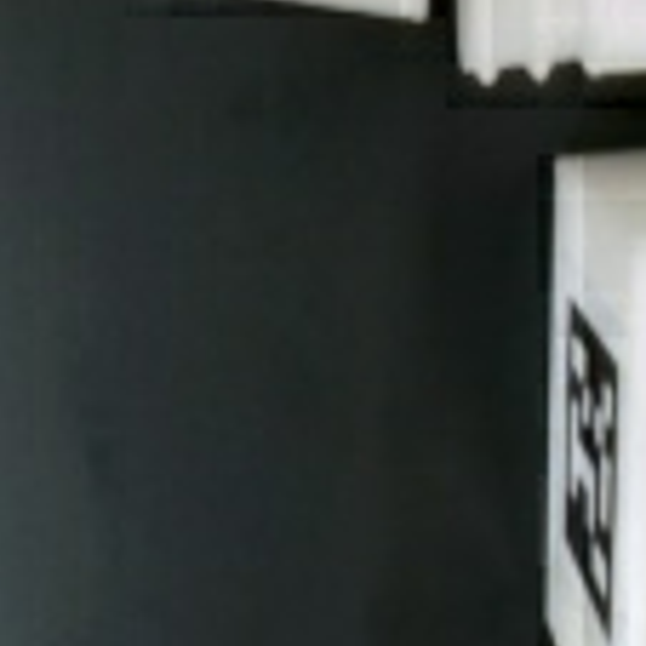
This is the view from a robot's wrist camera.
How far is it from the spot at pixel (471, 231) over to the spot at pixel (317, 540)? Measure in millimeters. -> 34 mm
How far back from the lens is the spot at pixel (317, 540)? Measure in millimeters. -> 136 mm
Find the real distance, not the image one, between the spot at pixel (311, 363) and the spot at pixel (82, 265). Measure in millimeters. -> 34 mm
How much distance lies between the spot at pixel (414, 380) and the spot at pixel (414, 585), point to point? Measure in millimeters. -> 18 mm
What's the range from the camera to the spot at pixel (471, 231)? Measure in millimeters. -> 130 mm
What depth would a depth sensor at the camera report for the spot at pixel (117, 77)? Measure in millimeters. -> 126 mm
If I'm looking through this camera, how far away is the spot at pixel (82, 265)? Measure in millimeters. -> 129 mm
Looking at this photo, what's the depth of the spot at pixel (414, 585)? Measure in millimeters. -> 138 mm
